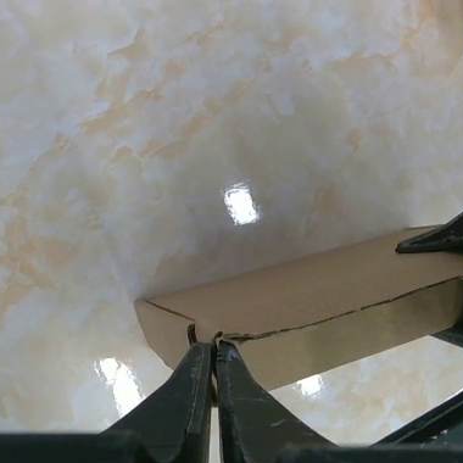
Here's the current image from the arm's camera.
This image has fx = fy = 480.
Suppose you drive the end effector forward by 4 cm. Would you still come up short of the cardboard at (314, 313)? (Y/N)
N
What left-right shift would put the TCP in line with the cardboard at (314, 313) (cm)?
right 3.4
